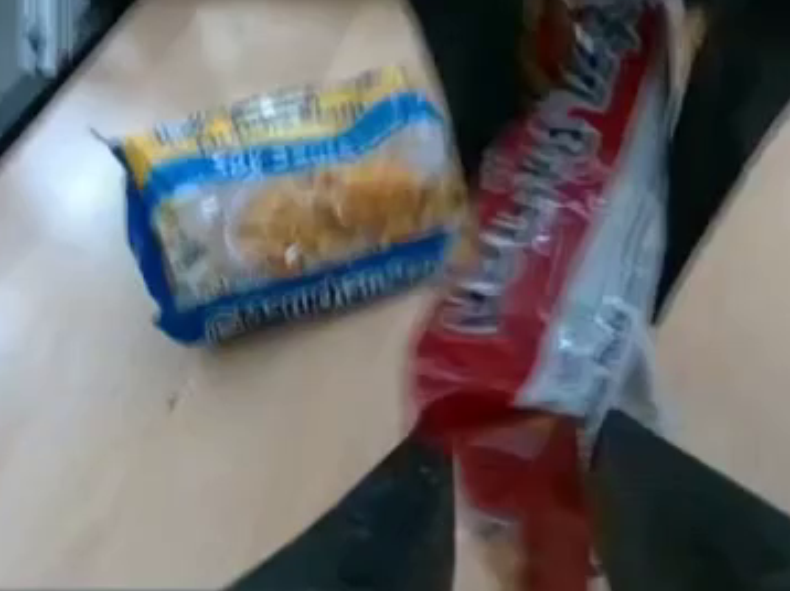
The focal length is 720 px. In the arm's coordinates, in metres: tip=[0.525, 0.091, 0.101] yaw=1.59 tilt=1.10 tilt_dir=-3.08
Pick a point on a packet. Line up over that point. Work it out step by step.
Packet: pixel (554, 230)
Spot straight below the gripper: (509, 459)
Gap right in the image ≈ 0.008 m
Gap up in the image ≈ 0.026 m
Image right, in the arm's axes = (cos(yaw), sin(yaw)) = (cos(1.59), sin(1.59)) = (-0.019, 1.000)
Image up, in the arm's axes = (-sin(yaw), cos(yaw)) = (-1.000, -0.019)
Move = gap right · image right + gap up · image up = 0.008 · (-0.019, 1.000) + 0.026 · (-1.000, -0.019) = (-0.026, 0.008) m
New position = tip + move = (0.525, 0.091) + (-0.026, 0.008) = (0.499, 0.099) m
Distance to move = √((-0.026)² + 0.008²) = 0.027 m
Lined up already (within 0.02 m)? 0.027 ≥ 0.02, so no
